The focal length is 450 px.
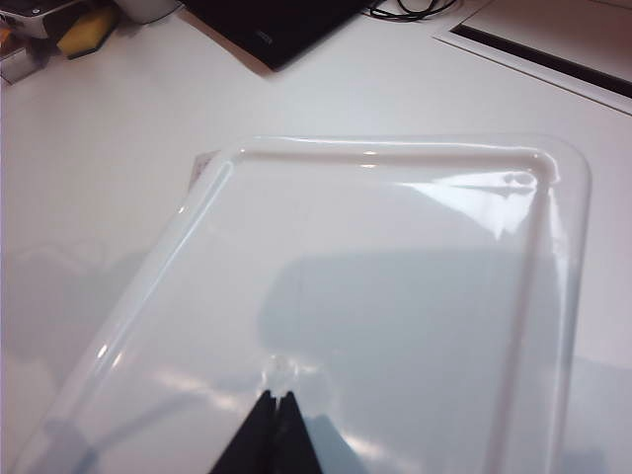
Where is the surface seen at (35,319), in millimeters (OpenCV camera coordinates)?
(-263, 77, 414)

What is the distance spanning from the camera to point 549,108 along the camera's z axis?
35.1 centimetres

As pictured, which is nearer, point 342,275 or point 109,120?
point 342,275

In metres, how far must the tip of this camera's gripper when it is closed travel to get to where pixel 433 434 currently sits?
0.174

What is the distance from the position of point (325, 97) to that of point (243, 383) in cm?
30.0

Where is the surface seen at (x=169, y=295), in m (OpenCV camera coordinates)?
(-0.126, 0.050, 0.372)

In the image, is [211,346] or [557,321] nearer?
[557,321]

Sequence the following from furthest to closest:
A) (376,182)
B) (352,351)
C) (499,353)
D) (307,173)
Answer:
(307,173), (376,182), (352,351), (499,353)

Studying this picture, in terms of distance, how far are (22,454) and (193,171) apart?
0.261 metres

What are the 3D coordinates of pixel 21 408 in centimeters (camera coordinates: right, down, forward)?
(-23.7, 13.6, 35.4)

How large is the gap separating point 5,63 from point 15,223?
1.533 ft

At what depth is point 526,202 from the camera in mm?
306

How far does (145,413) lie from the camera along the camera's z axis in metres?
0.312

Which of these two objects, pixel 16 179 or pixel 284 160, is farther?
pixel 16 179

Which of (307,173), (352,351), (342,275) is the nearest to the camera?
(352,351)

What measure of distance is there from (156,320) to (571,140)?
1.124 feet

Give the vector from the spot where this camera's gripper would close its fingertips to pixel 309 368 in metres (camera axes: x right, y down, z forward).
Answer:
(0.001, 0.047, 0.188)

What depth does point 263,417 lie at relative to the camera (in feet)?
0.293

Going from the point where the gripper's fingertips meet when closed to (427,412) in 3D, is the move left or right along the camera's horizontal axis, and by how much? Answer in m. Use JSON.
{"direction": "right", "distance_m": 0.067}

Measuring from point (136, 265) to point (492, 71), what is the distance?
0.363 m

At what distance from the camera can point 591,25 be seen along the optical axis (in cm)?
39.1

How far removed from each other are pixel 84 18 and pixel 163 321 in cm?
73.0

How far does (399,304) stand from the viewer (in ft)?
0.962

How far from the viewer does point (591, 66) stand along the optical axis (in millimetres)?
362

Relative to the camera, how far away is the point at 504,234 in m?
0.298

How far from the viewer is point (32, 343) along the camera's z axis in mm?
396

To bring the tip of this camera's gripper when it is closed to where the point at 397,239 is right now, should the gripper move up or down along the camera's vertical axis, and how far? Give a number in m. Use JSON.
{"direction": "up", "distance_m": 0.034}
